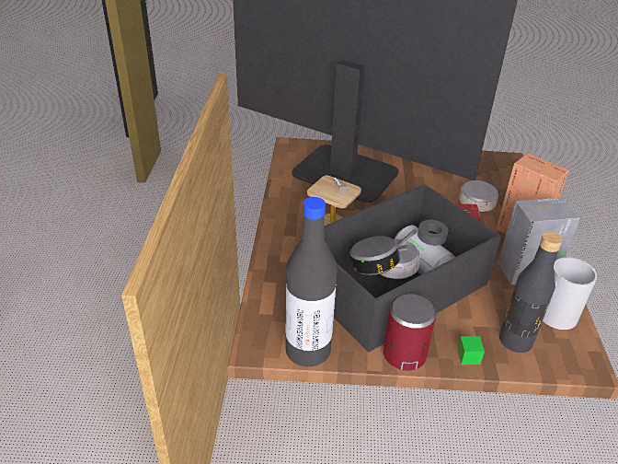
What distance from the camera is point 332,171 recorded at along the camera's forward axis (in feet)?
4.675

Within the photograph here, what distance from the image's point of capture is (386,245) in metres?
1.042

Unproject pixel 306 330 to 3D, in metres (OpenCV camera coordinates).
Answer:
(-0.003, 0.153, 0.935)

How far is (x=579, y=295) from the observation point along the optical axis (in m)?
1.011

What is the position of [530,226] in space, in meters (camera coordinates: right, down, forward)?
(0.398, -0.009, 1.066)

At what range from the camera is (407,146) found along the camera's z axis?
1.313 metres

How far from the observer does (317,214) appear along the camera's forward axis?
825 mm

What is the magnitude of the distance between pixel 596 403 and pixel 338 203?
1136 millimetres

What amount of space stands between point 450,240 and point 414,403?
74.4 cm

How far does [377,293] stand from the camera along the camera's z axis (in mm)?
1123

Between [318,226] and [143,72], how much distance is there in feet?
6.221

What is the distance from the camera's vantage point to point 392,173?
1.437 meters

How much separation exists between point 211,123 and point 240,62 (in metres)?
0.191

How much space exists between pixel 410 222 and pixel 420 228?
10.3 cm

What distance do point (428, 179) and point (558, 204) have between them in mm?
390

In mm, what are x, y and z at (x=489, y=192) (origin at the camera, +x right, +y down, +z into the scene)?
(407, -88, 1340)

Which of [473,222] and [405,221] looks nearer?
[473,222]

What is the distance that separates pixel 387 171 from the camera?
4.732 feet

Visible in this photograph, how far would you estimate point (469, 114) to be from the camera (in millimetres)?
1198
